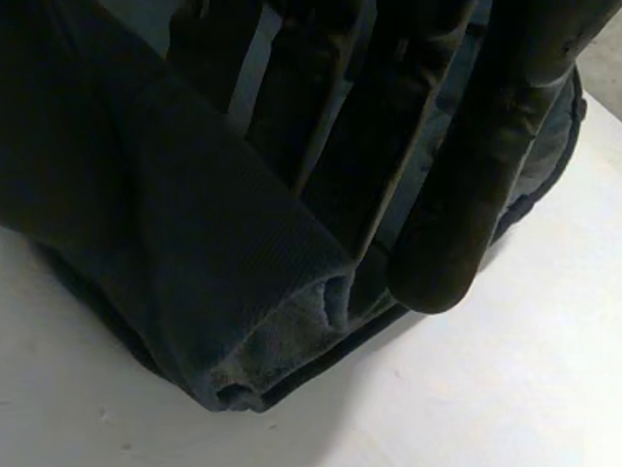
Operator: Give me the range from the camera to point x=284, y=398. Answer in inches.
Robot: The depth is 5.9 in.
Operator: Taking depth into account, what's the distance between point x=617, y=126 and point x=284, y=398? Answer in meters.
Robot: Roughly 0.526 m in a straight line.
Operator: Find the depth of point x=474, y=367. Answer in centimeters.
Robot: About 20.0 cm from the camera.
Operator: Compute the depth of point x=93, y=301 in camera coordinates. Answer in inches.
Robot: 5.3 in, roughly.
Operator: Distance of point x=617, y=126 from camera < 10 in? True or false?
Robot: False
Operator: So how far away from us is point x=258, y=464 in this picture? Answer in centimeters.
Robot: It's 13.3 cm away.
